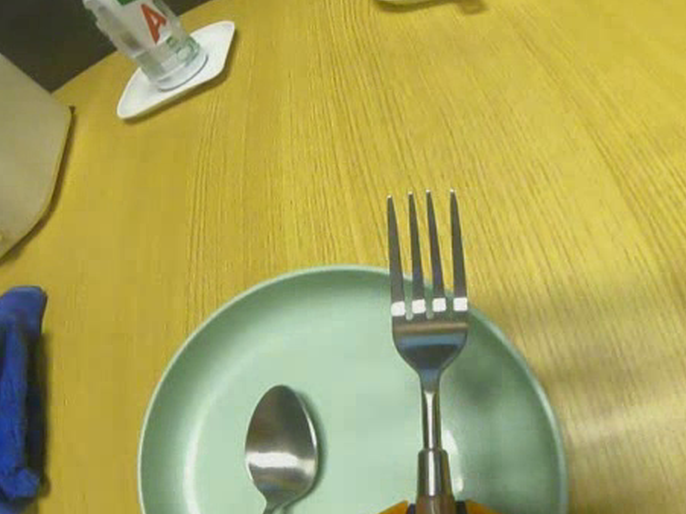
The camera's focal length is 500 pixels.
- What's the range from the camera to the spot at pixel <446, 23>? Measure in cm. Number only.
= 35.9
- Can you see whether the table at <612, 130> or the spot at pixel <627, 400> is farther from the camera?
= table at <612, 130>
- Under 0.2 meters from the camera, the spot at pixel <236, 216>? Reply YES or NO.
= NO
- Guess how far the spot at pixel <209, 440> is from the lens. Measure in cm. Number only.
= 22.7
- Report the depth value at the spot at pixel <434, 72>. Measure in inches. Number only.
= 12.8
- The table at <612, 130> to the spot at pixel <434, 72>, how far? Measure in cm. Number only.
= 13.4
